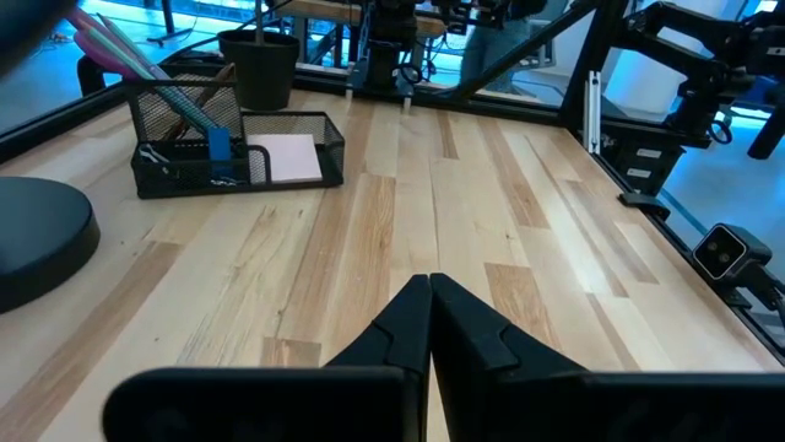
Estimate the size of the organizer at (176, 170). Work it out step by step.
Actual size ≈ 20.5 cm
Edges: (138, 138), (334, 126)
Size in the image = √((334 − 138)² + (138 − 126)²) = 196 px
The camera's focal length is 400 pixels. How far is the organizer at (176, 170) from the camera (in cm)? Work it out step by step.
Depth = focal length × actual size / size in the image = 400 × 20.5 / 196 = 41.8 cm
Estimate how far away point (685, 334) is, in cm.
33.1
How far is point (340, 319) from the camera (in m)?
0.295
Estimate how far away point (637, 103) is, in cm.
395.2
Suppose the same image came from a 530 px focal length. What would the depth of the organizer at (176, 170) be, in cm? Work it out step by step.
Depth = focal length × actual size / size in the image = 530 × 20.5 / 196 = 55.4 cm
